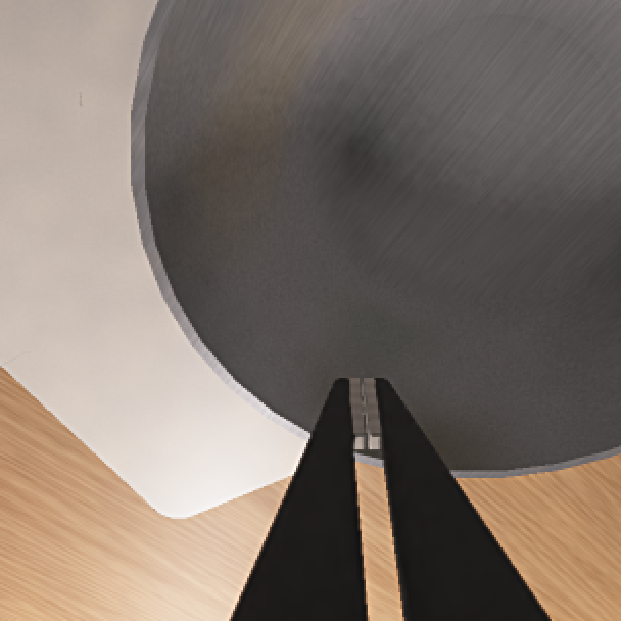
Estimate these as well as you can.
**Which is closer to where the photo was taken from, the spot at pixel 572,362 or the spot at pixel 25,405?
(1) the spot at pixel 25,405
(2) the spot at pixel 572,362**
(2) the spot at pixel 572,362

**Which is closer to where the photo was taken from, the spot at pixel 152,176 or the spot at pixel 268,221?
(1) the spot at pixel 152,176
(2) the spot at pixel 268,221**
(1) the spot at pixel 152,176

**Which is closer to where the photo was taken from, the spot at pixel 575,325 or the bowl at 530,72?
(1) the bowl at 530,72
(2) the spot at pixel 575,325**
(1) the bowl at 530,72

